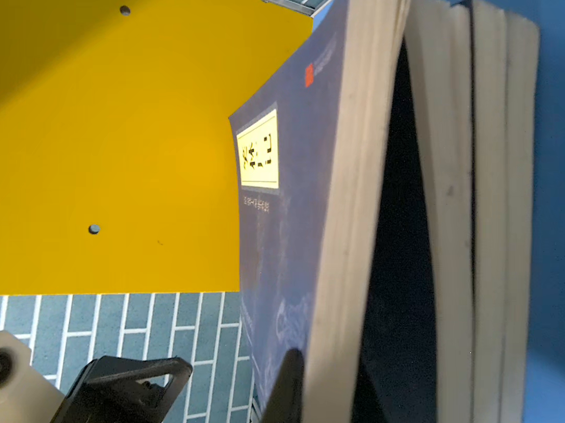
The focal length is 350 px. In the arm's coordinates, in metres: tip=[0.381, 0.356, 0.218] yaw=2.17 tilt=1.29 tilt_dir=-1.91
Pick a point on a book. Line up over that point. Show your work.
Book: at (383, 134)
Going straight down, the gripper lands at: (471, 358)
Gap right in the picture ~ 0.048 m (as if seen from straight overhead; perspective puts the point's pixel left of the landing spot)
Gap up in the picture ~ 0.040 m
Picture right, in the arm's axes = (cos(yaw), sin(yaw)) = (cos(2.17), sin(2.17)) = (-0.564, 0.826)
Picture up, in the arm's axes = (-sin(yaw), cos(yaw)) = (-0.826, -0.564)
Move = gap right * picture right + gap up * picture up = 0.048 * (-0.564, 0.826) + 0.040 * (-0.826, -0.564) = (-0.060, 0.017) m
Target = tip + move = (0.381, 0.356) + (-0.060, 0.017) = (0.321, 0.373) m
Distance to move = sqrt((-0.060)**2 + 0.017**2) = 0.062 m
Lined up already (within 0.02 m)? 0.062 >= 0.02, so no
